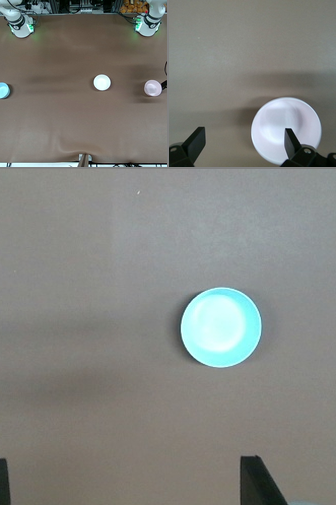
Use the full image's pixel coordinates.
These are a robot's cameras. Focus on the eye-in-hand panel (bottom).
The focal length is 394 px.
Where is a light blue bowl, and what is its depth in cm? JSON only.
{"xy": [219, 326], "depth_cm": 62.4}
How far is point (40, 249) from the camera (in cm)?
61.8
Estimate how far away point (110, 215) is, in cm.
60.9
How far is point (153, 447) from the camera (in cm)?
66.0
